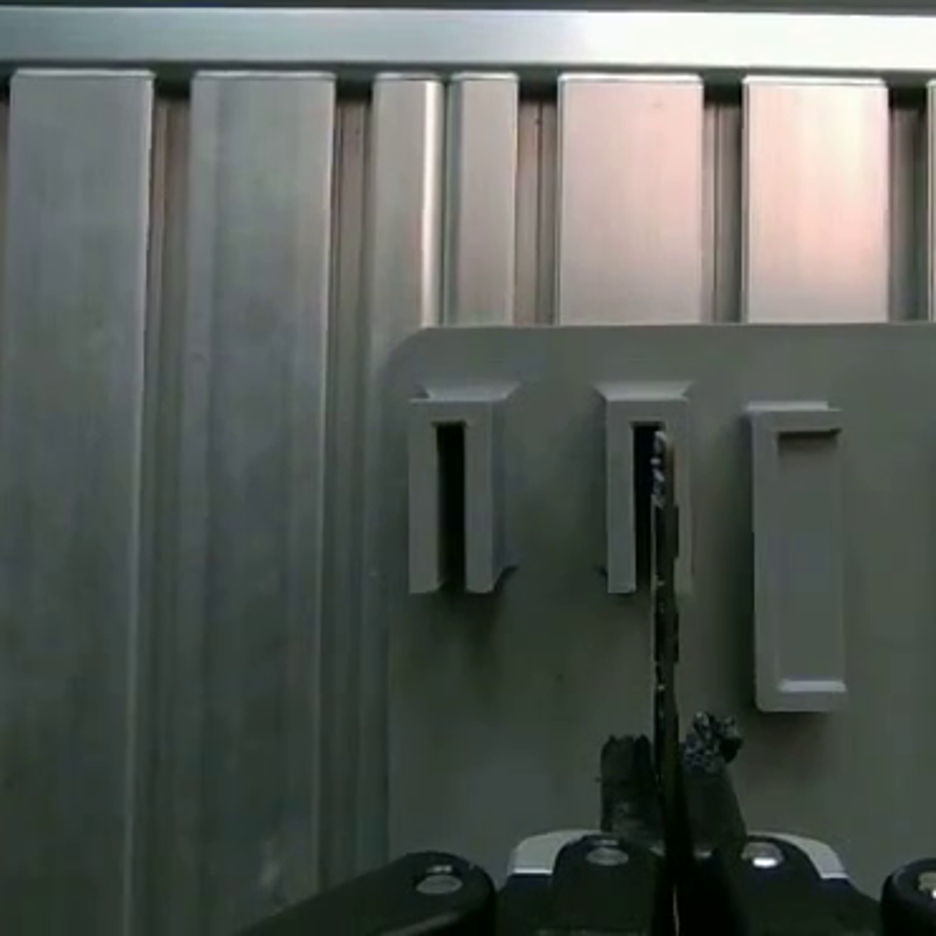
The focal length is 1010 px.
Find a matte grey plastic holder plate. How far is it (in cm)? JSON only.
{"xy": [917, 783], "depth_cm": 20.2}
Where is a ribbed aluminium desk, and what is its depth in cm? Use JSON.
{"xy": [84, 480], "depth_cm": 21.0}
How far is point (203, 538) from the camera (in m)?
0.210
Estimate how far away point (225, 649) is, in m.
0.209
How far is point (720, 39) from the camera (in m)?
0.212
